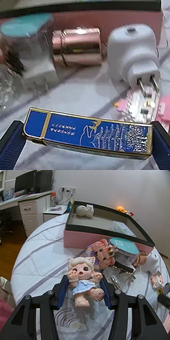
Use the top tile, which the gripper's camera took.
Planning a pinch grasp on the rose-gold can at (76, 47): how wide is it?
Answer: ~51 mm
